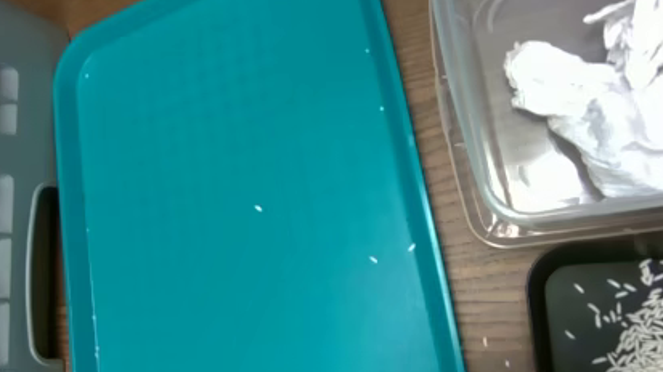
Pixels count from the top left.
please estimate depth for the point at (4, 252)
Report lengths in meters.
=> 0.389 meters.
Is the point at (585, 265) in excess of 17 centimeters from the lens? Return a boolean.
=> True
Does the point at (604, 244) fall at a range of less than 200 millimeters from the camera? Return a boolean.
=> False
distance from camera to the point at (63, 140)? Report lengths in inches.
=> 17.7 inches.
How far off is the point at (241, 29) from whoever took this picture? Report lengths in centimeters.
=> 42.0 centimeters.
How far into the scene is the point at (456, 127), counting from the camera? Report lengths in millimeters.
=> 348 millimeters.
